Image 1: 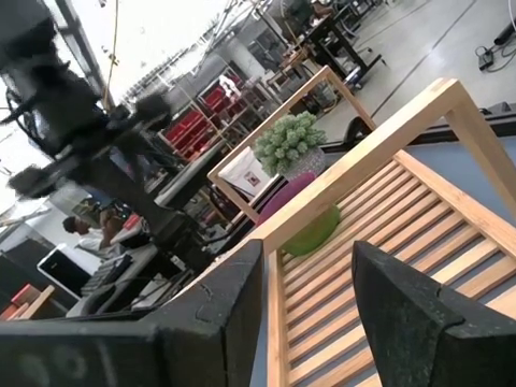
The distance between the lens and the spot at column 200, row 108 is 4593 millimeters.
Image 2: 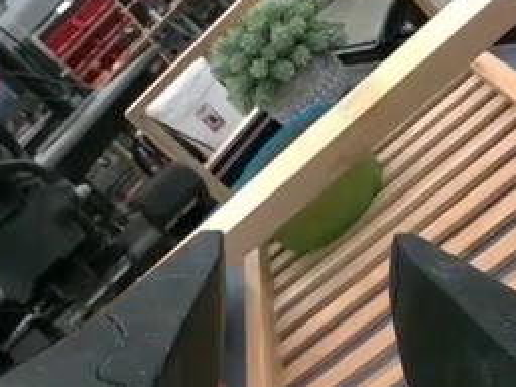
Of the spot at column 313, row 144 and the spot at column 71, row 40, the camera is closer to the spot at column 313, row 144.
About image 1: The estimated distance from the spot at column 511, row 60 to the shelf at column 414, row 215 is 2846 millimeters.
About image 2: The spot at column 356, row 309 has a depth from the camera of 424 millimeters.
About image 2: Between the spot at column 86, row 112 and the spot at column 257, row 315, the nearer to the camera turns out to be the spot at column 257, row 315.
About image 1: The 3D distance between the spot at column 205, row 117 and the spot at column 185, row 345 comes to 4727 millimeters.
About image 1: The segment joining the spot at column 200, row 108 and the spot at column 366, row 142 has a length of 4613 millimeters.
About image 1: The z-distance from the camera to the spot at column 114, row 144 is 403 millimeters.
